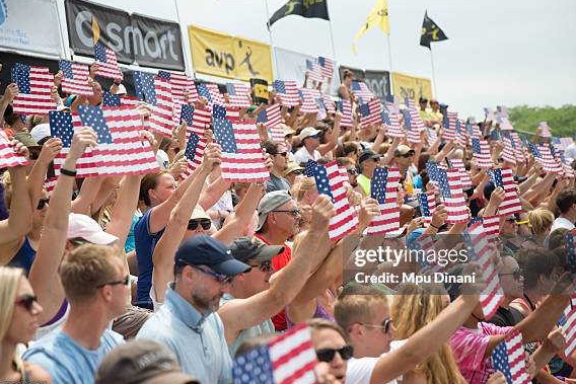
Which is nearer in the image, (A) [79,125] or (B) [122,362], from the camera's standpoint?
(B) [122,362]

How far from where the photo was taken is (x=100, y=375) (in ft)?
9.54

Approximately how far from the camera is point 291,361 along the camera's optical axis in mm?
3062

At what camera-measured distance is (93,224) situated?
506 cm

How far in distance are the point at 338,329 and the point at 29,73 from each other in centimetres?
649

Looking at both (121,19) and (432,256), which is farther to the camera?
(121,19)

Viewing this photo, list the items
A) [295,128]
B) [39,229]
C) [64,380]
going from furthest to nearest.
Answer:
[295,128] > [39,229] > [64,380]

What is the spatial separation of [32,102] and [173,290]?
18.0ft

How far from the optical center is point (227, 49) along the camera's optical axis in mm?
20418

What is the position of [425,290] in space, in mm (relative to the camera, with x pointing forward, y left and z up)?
(5292, -822, -589)

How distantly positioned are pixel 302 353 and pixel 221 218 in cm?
561

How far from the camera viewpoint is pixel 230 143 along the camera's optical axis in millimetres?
7185

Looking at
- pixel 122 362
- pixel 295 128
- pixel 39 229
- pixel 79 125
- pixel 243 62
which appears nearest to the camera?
pixel 122 362

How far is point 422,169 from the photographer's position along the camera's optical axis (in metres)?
15.1

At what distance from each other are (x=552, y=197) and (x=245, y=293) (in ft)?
31.4

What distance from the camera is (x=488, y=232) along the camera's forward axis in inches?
330

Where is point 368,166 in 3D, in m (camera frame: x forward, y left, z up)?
(11.86, -1.08, 0.34)

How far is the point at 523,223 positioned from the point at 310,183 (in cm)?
383

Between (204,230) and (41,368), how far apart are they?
2.89 meters

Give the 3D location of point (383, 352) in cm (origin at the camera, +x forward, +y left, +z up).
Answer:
(459, -50, -83)

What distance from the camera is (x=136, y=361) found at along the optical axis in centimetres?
288

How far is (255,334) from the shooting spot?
5.06m

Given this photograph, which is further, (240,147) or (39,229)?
(240,147)
